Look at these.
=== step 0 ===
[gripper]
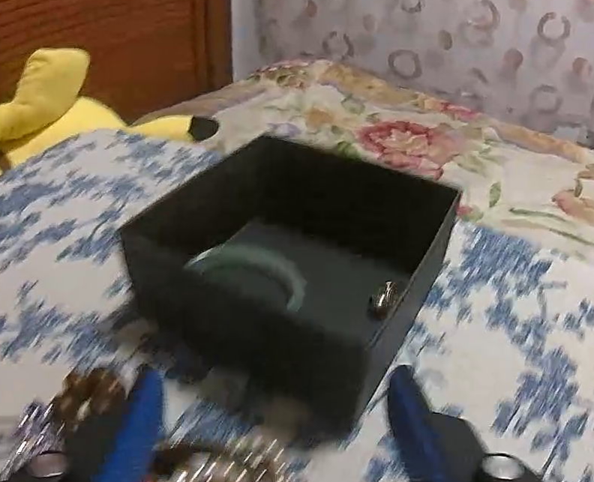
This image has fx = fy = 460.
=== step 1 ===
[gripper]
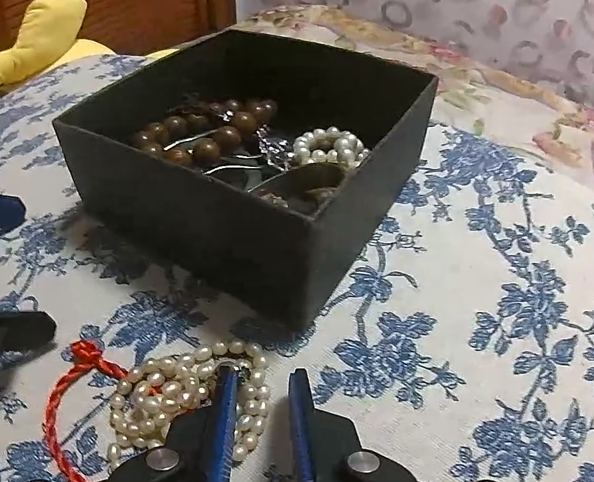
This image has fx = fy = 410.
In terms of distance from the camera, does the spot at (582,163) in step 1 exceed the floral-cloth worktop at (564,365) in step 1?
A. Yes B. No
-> A. Yes
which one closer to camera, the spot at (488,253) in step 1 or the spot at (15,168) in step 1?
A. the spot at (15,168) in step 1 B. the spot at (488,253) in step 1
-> B. the spot at (488,253) in step 1
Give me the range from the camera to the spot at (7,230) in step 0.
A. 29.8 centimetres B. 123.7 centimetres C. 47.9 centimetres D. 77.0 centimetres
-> A. 29.8 centimetres
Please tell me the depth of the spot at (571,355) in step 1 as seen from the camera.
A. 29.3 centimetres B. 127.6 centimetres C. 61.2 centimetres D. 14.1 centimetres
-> D. 14.1 centimetres
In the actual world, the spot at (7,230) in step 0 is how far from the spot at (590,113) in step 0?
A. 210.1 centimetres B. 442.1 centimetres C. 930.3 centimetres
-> A. 210.1 centimetres
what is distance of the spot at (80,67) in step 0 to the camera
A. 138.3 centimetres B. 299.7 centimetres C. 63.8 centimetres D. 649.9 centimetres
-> C. 63.8 centimetres
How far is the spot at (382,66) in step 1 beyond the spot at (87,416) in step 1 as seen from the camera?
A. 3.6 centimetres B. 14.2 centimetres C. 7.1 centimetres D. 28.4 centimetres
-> C. 7.1 centimetres
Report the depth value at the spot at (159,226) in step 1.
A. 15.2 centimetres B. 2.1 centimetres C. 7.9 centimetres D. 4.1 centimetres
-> A. 15.2 centimetres
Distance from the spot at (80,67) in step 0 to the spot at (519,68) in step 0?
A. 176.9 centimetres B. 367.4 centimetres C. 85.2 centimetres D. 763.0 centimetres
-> A. 176.9 centimetres
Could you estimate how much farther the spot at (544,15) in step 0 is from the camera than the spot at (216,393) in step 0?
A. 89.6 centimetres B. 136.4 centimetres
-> B. 136.4 centimetres
